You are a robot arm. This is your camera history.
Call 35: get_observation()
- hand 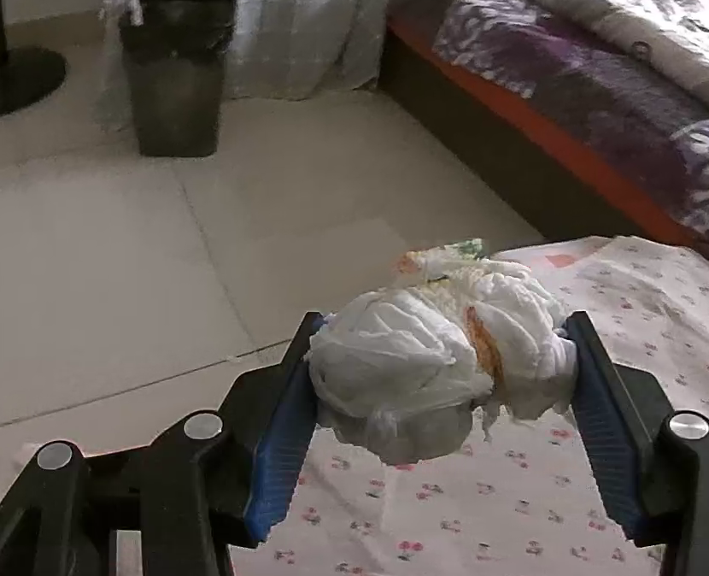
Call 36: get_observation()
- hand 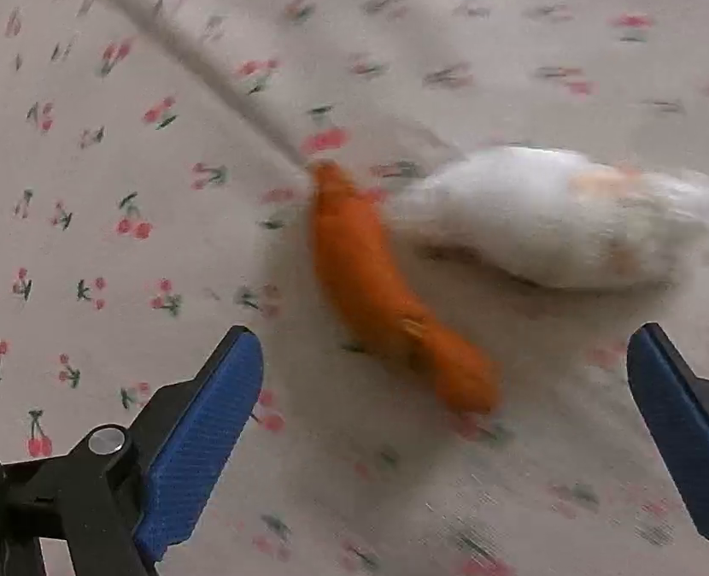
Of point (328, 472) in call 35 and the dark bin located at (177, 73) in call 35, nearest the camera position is point (328, 472) in call 35.
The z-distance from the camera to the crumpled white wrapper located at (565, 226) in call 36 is 0.124 meters.
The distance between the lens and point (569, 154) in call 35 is 0.803 meters.
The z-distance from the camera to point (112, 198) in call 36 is 0.177 meters.
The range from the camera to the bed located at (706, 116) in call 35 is 0.687 meters.
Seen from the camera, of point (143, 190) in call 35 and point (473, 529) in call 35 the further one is point (143, 190) in call 35.
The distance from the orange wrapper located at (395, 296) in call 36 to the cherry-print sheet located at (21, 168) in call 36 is 0.168 meters.
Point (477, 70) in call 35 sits 0.943 meters from the camera.
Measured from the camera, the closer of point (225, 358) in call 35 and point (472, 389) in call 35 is point (472, 389) in call 35.
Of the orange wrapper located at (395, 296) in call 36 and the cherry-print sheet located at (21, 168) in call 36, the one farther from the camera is the cherry-print sheet.
